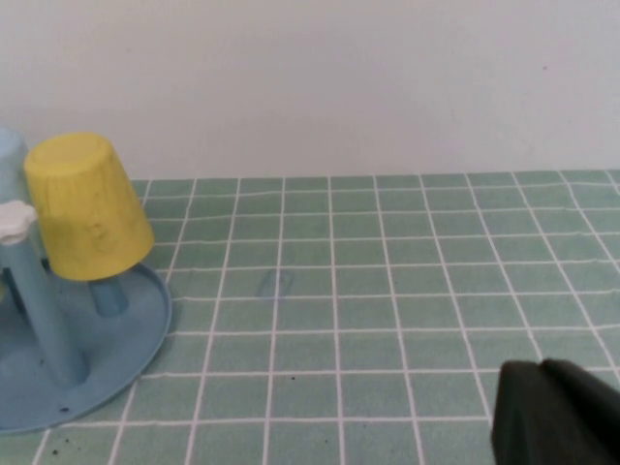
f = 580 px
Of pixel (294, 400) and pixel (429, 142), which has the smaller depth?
It's pixel (294, 400).
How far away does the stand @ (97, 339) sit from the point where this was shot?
Depth: 17.1 inches.
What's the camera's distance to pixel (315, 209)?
22.2 inches or so.
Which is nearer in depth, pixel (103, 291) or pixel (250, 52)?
Pixel (103, 291) is closer.
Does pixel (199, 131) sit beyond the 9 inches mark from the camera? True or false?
true
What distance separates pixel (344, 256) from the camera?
19.9 inches.
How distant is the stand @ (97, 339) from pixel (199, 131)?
Best guess: 9.4 inches.
